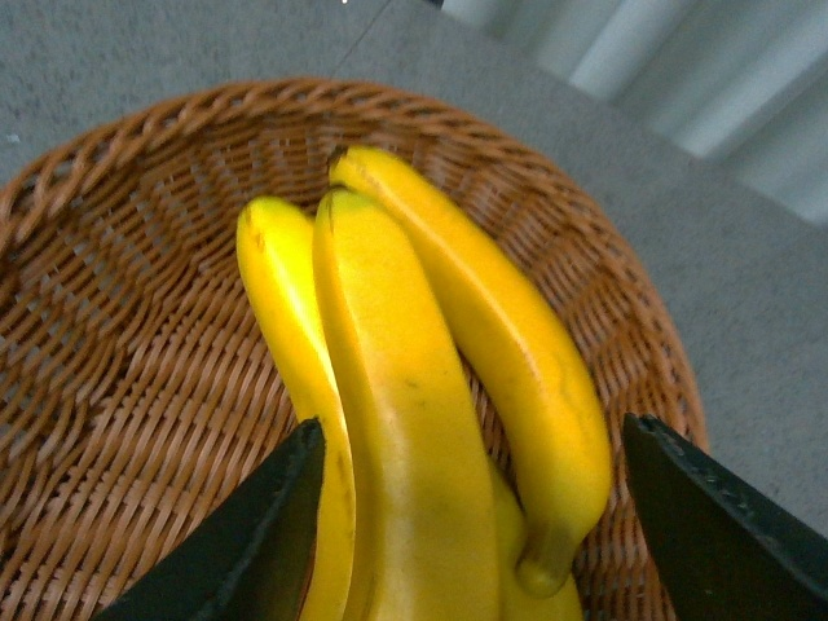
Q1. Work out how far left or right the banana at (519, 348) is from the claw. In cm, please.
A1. 3.4 centimetres to the right.

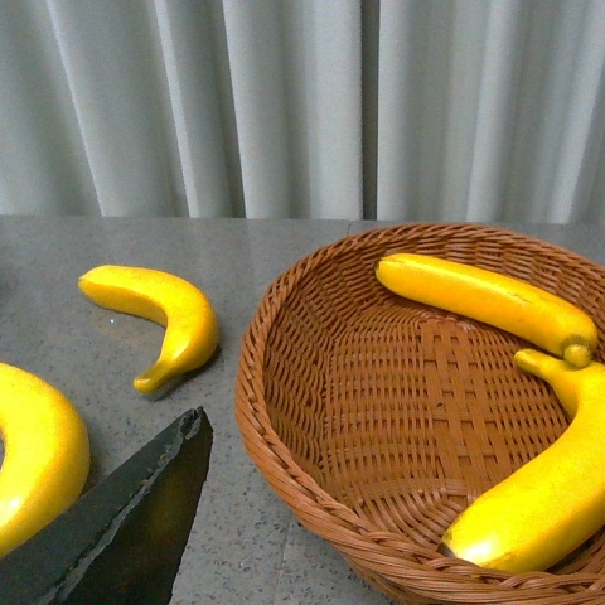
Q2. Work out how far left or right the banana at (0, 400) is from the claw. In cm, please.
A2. 21.9 centimetres to the left.

